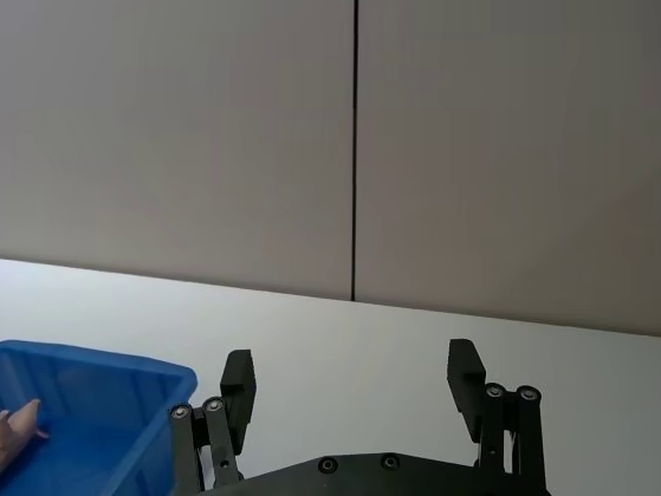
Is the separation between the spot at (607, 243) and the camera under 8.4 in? No.
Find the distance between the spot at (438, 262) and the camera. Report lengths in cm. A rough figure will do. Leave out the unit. 51
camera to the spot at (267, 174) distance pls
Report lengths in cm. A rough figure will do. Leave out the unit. 51
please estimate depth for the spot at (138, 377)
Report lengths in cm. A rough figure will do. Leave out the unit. 35
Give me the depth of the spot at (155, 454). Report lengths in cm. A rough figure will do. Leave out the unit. 30
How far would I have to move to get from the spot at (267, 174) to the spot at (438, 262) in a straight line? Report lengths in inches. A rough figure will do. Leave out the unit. 8
